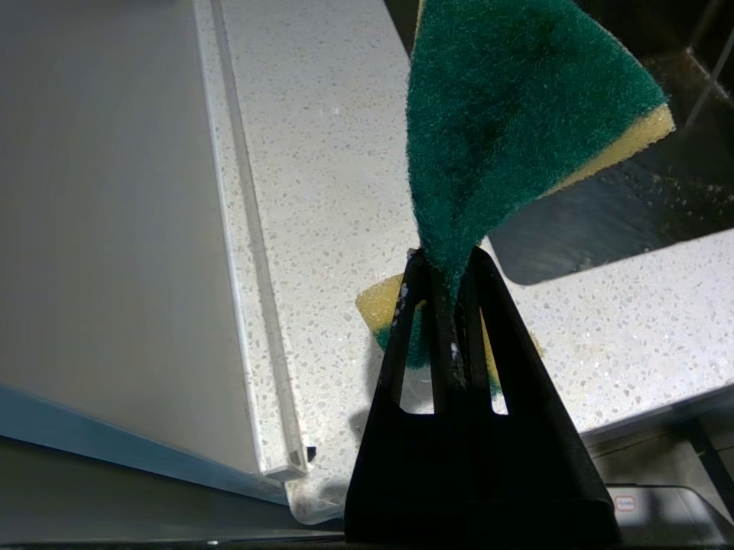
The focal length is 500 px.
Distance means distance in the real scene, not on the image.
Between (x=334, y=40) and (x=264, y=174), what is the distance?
0.544 feet

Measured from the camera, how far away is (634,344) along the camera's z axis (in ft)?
1.033

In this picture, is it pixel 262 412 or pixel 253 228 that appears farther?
pixel 253 228

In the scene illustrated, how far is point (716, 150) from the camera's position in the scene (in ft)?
2.159

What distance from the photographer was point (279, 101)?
0.445 metres

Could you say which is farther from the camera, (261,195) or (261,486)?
(261,195)

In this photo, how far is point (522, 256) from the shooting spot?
0.593 meters

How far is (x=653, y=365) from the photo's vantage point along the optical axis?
30.7 centimetres

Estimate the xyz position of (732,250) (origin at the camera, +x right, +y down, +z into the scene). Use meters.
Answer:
(0.262, -0.017, 0.338)

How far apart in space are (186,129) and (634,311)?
1.016 ft

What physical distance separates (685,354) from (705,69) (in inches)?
25.16

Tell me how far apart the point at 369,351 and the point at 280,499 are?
104mm

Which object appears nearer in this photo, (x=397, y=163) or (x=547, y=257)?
(x=397, y=163)

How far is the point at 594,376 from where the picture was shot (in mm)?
308

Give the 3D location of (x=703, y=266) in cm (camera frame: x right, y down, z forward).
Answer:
(23.8, -0.6, 33.5)

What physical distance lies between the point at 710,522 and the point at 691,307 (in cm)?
66.3

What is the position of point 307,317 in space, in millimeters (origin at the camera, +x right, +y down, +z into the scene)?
(-40, 30, 351)

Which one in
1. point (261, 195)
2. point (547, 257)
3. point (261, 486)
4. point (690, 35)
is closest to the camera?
point (261, 486)

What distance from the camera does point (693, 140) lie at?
0.672 m

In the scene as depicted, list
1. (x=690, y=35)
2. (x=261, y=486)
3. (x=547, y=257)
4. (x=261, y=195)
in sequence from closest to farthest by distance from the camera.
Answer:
(x=261, y=486) < (x=261, y=195) < (x=547, y=257) < (x=690, y=35)

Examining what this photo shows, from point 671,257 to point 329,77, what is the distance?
0.321 metres

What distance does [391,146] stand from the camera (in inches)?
16.32

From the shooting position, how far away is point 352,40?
47.9cm
